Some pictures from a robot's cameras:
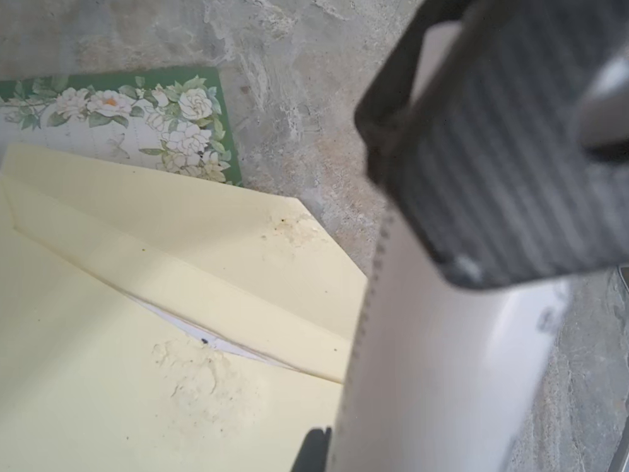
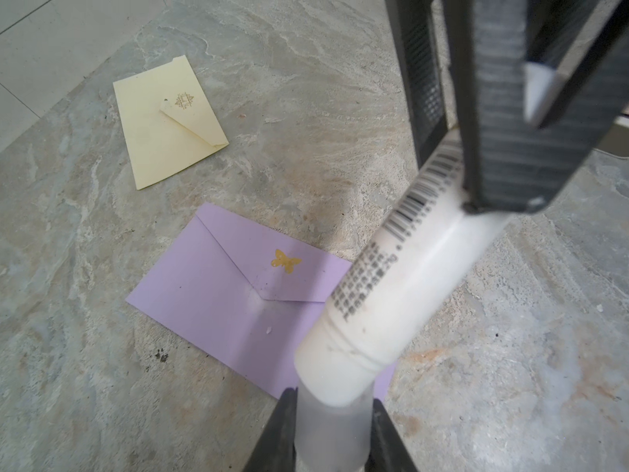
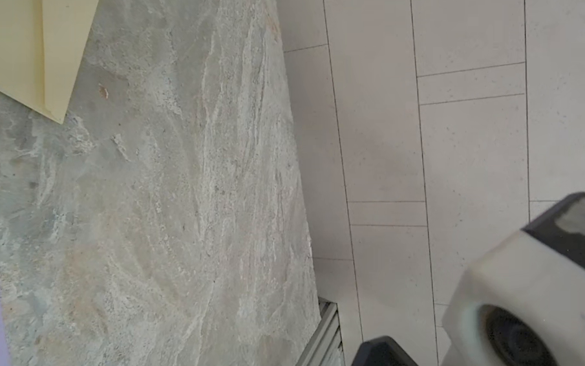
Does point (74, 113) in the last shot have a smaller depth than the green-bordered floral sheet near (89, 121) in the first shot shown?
no
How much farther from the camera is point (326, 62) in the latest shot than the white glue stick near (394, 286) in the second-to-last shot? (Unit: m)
0.609 meters
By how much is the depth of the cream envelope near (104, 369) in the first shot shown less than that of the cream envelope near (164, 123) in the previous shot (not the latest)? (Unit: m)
0.148 meters
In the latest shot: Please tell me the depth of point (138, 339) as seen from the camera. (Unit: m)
about 0.355 meters
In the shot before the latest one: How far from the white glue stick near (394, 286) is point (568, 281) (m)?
about 0.213 meters
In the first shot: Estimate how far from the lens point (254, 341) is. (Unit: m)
about 0.222 meters
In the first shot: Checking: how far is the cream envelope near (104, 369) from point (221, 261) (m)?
about 0.065 meters
